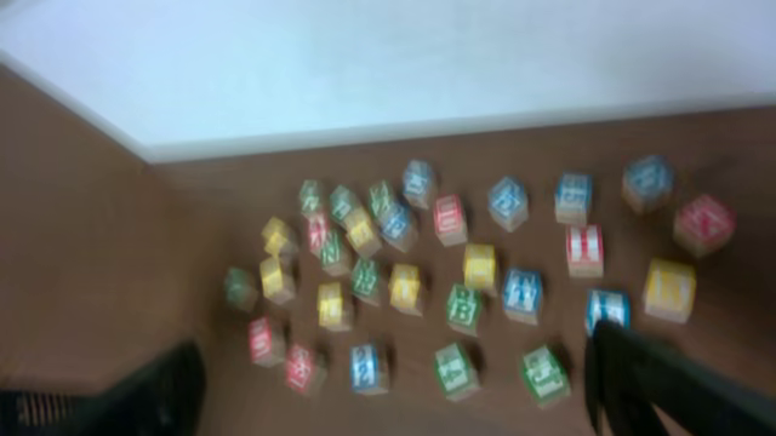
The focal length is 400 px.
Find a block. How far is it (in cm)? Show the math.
Location: (669, 292)
Edge pixels: (664, 319), (675, 263)
Size in pixels = √((675 − 664)² + (319 − 263)²) = 57 px
Physical size ≈ 4.8 cm
Distance from the camera = focal length × physical size ÷ size in pixels = 400 × 4.8 ÷ 57 = 33.7 cm
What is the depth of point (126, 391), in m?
0.07
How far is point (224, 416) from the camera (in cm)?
48.1
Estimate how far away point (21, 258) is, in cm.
77.5
